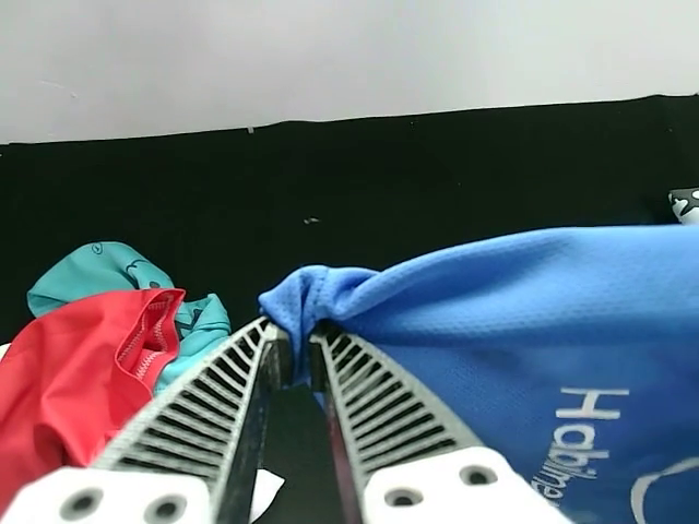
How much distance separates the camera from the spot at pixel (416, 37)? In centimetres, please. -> 59.5 centimetres
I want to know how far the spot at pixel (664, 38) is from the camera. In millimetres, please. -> 574 millimetres
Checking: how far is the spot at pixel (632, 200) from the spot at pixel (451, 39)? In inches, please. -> 11.0 inches
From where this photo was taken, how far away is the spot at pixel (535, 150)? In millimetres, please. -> 600 millimetres
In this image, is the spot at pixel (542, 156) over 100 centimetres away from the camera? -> No
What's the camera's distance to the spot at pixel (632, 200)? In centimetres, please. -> 51.0 centimetres
